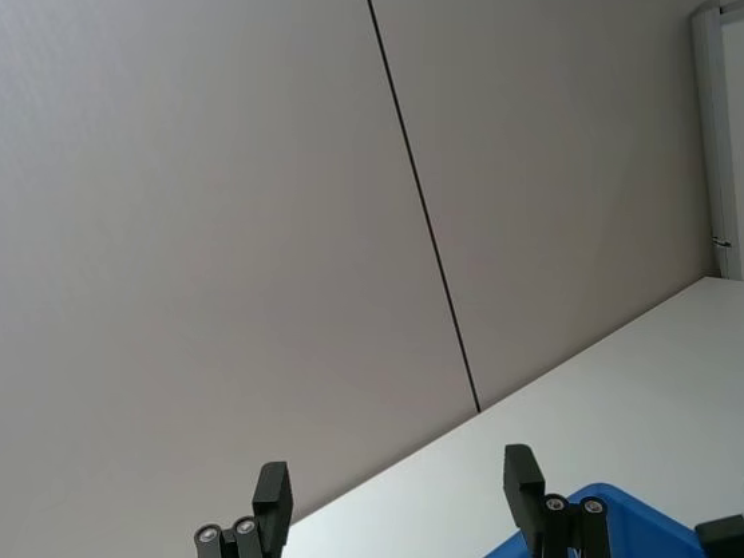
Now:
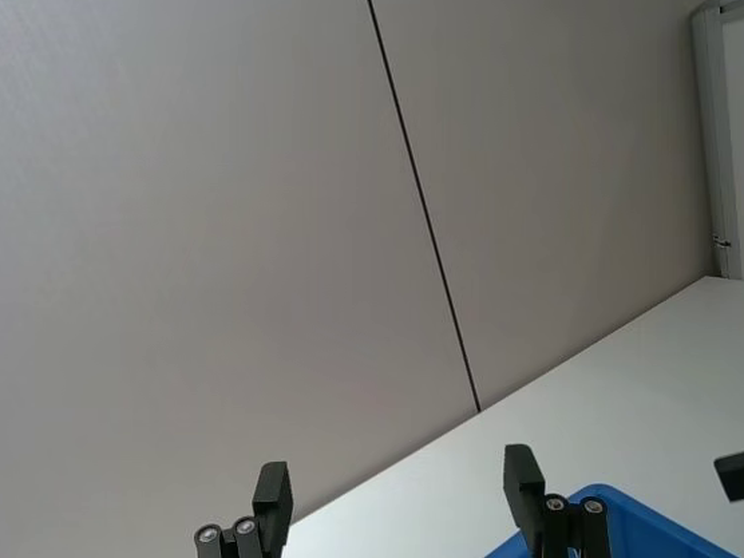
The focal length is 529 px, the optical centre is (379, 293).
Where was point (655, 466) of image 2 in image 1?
[655, 466]
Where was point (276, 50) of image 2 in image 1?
[276, 50]
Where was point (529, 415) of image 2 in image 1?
[529, 415]
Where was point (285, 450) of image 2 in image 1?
[286, 450]
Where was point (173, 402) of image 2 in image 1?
[173, 402]
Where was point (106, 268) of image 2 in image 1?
[106, 268]
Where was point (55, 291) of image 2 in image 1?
[56, 291]
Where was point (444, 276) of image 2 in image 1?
[445, 276]
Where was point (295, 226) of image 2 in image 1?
[295, 227]
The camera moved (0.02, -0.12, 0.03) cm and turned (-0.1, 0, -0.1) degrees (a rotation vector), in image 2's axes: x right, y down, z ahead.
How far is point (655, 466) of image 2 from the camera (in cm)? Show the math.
Match in image 1: (655, 466)
Lens distortion: small
Corrected for the turn = (655, 466) rotated by (0.1, 0, 0.1) degrees = (655, 465)
Disparity in y = 465 − 466 = -1 px, too small to triangulate
Depth ≈ 45.2 cm
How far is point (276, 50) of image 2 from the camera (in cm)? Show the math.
Match in image 1: (276, 50)
Lens distortion: small
Corrected for the turn = (276, 50) rotated by (0.1, 0, 0.1) degrees = (276, 49)
Disparity in y = 49 − 50 = -1 px, too small to triangulate
Depth ≈ 45.3 cm
